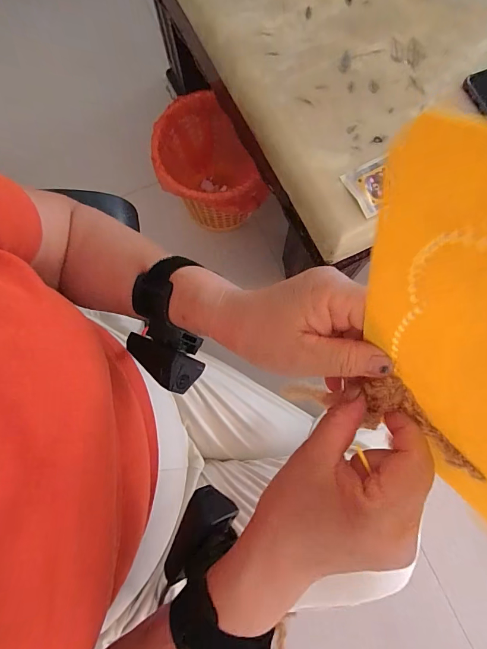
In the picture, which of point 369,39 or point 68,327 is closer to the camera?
point 68,327

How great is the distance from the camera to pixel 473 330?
15.0cm

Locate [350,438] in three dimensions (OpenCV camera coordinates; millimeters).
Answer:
(62, 66, 211)

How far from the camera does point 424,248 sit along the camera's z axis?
0.471 feet

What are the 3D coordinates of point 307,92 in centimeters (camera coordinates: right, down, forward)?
(8.3, -30.2, 47.6)

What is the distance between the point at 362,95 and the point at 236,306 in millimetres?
407

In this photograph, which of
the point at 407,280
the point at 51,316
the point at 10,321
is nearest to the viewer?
the point at 407,280

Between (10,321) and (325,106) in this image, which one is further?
(325,106)

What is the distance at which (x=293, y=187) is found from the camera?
0.493 meters

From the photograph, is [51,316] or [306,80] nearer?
[51,316]

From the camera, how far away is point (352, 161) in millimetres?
458

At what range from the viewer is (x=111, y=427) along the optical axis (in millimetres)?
264

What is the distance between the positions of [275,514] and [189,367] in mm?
122

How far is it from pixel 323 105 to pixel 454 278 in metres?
0.430

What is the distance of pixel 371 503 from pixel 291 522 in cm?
4.7

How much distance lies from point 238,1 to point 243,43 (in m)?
0.075

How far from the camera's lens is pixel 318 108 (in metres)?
0.475

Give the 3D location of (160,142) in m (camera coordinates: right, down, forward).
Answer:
(-0.191, -0.419, 0.843)

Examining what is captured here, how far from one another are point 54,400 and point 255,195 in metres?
0.695

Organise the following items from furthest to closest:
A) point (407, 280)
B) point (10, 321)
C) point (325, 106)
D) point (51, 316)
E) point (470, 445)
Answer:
point (325, 106) > point (51, 316) > point (10, 321) > point (470, 445) > point (407, 280)

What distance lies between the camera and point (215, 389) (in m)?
0.427

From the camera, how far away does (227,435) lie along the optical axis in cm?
41.5

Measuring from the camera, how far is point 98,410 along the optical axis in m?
0.246
